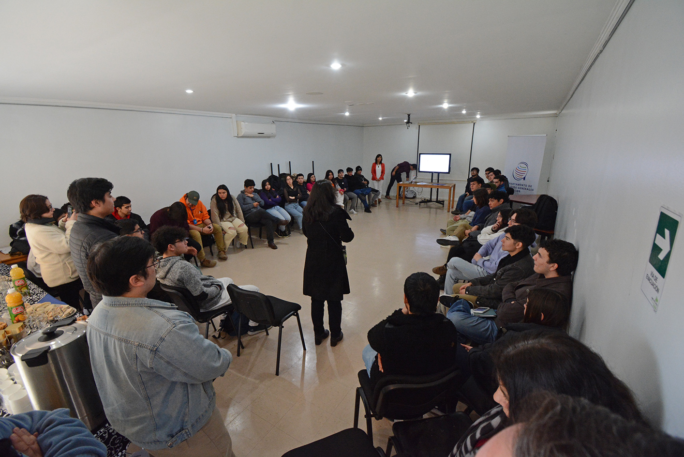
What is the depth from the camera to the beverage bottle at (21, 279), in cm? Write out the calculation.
Edge pixels: (14, 264), (25, 298)
True size parallel to the image plane ~ 22.6 cm
Apparent size = sqrt((25 - 14)**2 + (298 - 264)**2) = 36 px
Focal length ~ 300 px
Depth = focal length * true size / apparent size = 300 * 22.6 / 36 = 188.3 cm
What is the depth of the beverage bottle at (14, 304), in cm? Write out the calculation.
Edge pixels: (10, 289), (19, 322)
True size parallel to the image plane ~ 17.8 cm
Apparent size = sqrt((19 - 10)**2 + (322 - 289)**2) = 34 px
Depth = focal length * true size / apparent size = 300 * 17.8 / 34 = 157.1 cm
